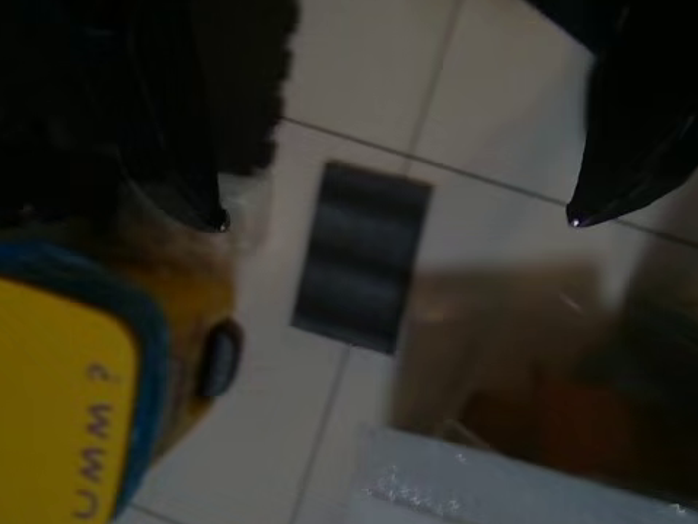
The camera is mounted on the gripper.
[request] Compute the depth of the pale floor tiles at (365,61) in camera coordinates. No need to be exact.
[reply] 69 centimetres
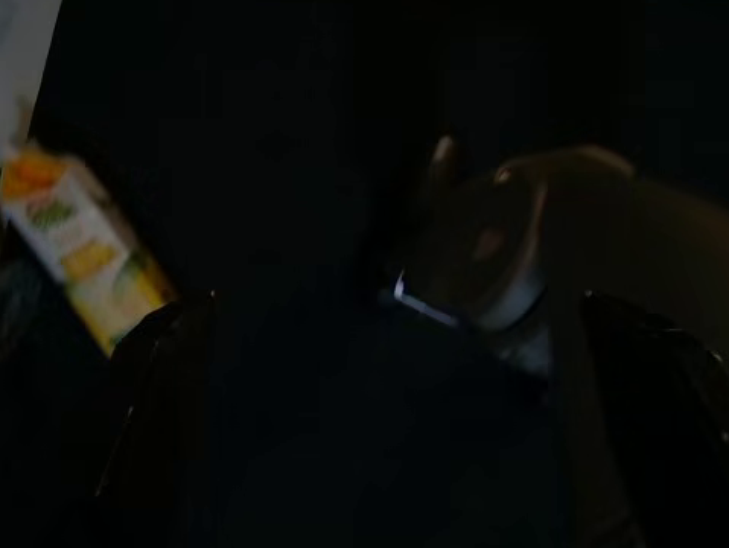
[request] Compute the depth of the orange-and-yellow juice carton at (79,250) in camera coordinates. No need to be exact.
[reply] 51 centimetres
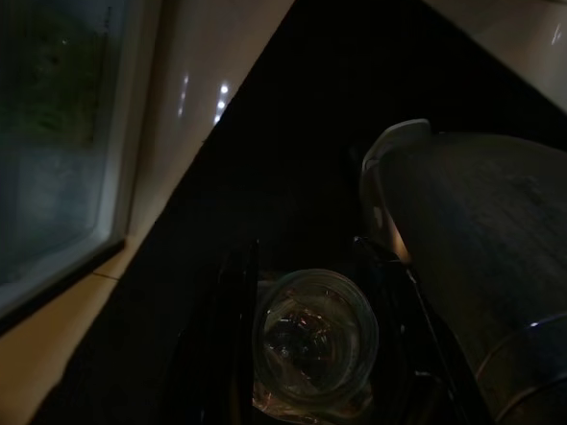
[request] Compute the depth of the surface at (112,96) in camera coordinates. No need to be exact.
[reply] 56 centimetres
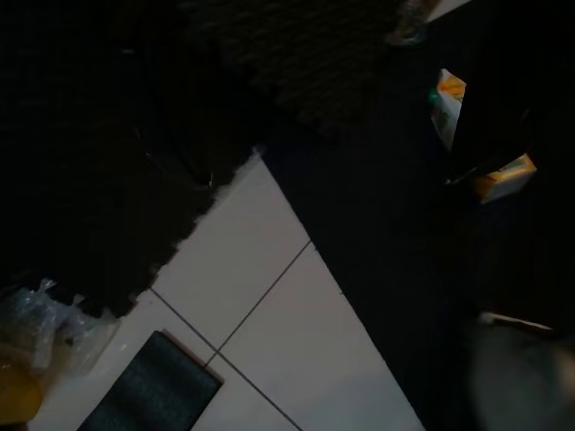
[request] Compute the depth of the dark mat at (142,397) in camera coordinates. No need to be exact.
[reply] 58 centimetres
